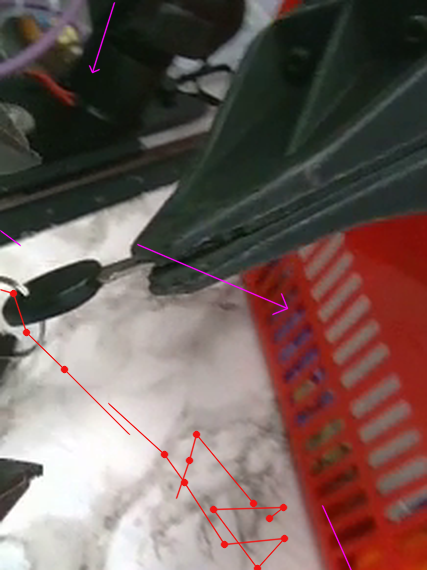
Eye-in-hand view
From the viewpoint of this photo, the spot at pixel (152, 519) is 400 mm away.
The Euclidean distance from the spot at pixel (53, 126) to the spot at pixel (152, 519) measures 284 mm.
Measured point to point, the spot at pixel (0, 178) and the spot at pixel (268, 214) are 360 mm apart.
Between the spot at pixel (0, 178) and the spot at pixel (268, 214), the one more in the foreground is the spot at pixel (268, 214).
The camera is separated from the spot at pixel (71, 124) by 548 mm.
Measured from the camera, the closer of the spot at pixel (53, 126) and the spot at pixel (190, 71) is the spot at pixel (53, 126).
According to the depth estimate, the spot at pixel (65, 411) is 413 mm from the camera.
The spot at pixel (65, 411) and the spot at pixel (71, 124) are 229 mm apart.
